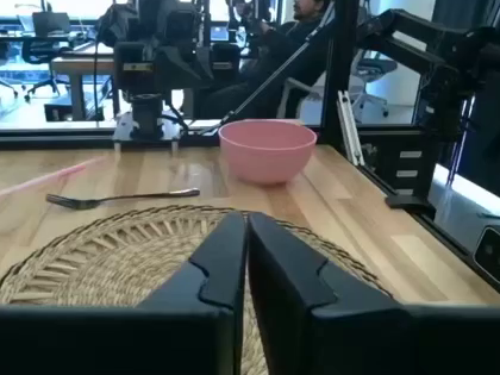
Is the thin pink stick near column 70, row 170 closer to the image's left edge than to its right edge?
yes
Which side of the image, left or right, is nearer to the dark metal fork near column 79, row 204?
left
